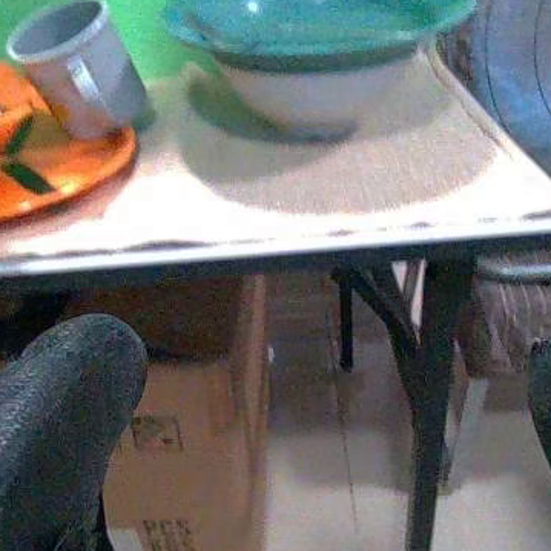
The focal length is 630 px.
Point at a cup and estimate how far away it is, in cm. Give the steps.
Position in the image: (69, 49)
Edge pixels: (37, 88), (125, 48)
Size in pixels = √((125 - 37)² + (88 - 48)²) = 97 px
True size ≈ 6.7 cm
Distance from the camera = focal length × true size / size in pixels = 630 × 6.7 / 97 = 43.5 cm
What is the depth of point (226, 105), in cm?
51.4
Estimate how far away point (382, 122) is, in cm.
47.6
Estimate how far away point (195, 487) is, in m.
0.656
